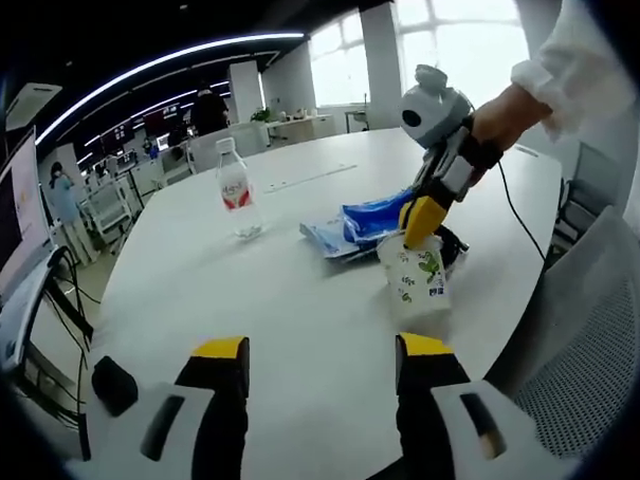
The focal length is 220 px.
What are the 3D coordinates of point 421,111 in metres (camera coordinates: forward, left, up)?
(0.180, -0.102, 0.129)

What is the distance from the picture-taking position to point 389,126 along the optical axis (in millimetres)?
2754

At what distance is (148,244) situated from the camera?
42.7cm

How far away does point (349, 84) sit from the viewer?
3147 millimetres

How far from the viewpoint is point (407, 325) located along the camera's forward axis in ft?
0.676

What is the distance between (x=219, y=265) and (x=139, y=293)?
0.558 feet

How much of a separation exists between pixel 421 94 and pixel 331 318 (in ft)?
0.834

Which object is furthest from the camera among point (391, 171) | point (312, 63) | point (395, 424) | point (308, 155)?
point (312, 63)

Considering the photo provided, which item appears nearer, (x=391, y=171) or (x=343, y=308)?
(x=343, y=308)

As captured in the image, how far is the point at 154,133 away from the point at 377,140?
320.9 centimetres

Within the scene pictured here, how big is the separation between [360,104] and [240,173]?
12.028 ft

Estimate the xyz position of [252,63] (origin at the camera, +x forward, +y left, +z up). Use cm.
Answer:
(431.6, 180.0, 463.7)

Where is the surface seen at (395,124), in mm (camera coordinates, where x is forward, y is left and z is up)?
(2659, -1033, 1599)

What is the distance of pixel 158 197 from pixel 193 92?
5322mm

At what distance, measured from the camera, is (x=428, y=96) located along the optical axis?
6.72 inches

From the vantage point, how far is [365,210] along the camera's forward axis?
0.308 m

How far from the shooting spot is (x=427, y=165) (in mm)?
219

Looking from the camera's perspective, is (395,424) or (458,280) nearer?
(395,424)

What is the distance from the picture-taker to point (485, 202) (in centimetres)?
39.4

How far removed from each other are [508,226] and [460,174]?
28.0 cm

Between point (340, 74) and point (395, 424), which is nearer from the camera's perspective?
point (395, 424)

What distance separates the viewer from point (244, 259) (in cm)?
33.5

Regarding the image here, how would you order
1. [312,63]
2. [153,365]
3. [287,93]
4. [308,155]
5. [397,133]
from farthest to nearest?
1. [287,93]
2. [312,63]
3. [397,133]
4. [308,155]
5. [153,365]
